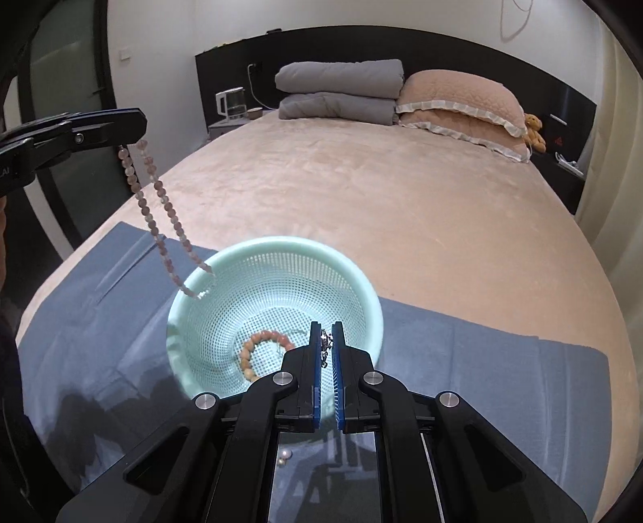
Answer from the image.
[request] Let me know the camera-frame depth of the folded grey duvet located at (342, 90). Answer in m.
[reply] 0.956 m
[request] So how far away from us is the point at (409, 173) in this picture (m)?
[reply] 0.588 m
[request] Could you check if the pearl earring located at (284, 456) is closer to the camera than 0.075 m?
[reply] No
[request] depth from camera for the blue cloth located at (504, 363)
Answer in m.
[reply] 0.226 m
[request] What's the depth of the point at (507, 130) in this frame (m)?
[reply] 0.745 m
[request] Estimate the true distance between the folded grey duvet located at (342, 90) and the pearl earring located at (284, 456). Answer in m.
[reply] 1.262 m
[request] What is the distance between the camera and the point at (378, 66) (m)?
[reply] 0.873 m
